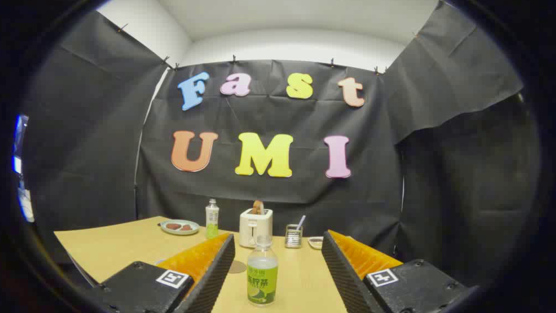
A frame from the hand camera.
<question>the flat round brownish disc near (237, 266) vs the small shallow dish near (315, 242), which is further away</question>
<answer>small shallow dish</answer>
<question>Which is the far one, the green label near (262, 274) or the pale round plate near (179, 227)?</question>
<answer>pale round plate</answer>
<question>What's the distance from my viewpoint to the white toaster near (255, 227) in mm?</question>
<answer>642</answer>
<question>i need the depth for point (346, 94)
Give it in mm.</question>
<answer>1109</answer>
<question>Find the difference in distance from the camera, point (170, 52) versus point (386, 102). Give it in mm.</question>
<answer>245</answer>
